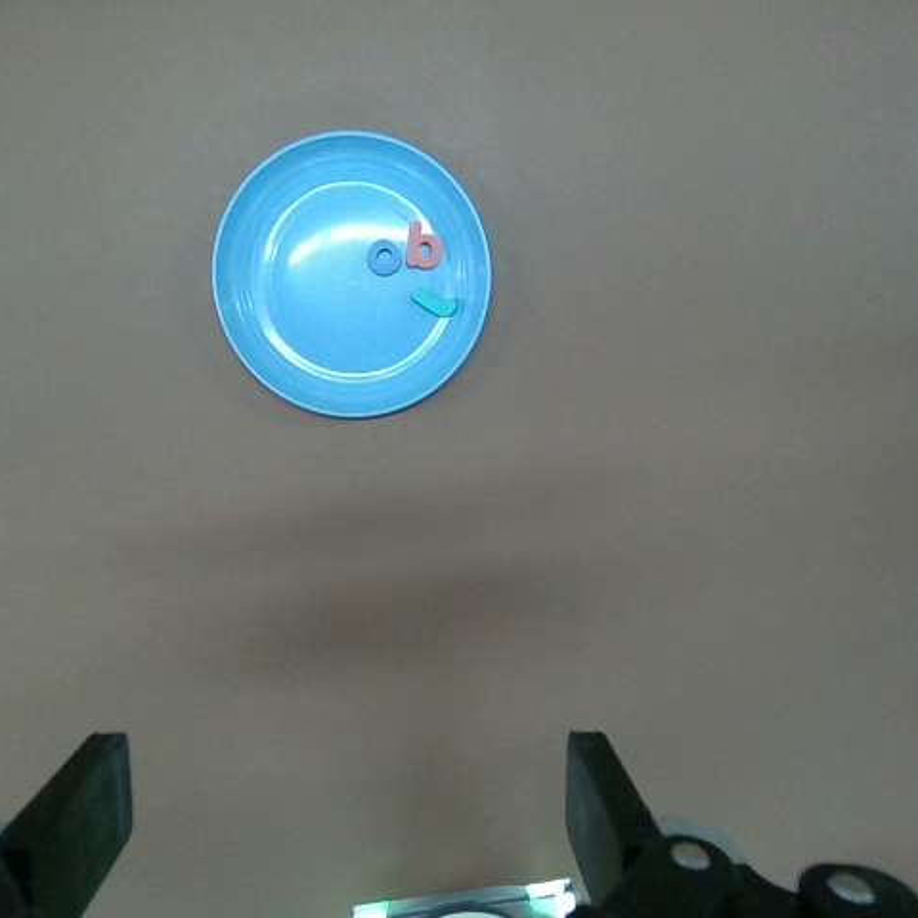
Q: How much reach is still needed along the approach axis to get level with the blue plate at column 350, row 249 (inches)? Answer in JSON.
A: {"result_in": 15.6}
Q: Which way is the blue plate at column 350, row 249, left or right of the gripper jaws? Answer in JSON.
A: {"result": "left"}
Q: Up or down, and how much, to bring the fingers in line with the blue plate at column 350, row 249 in the wrist camera picture (inches)? Answer in JSON. Positive means up.
A: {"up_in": 7.4}
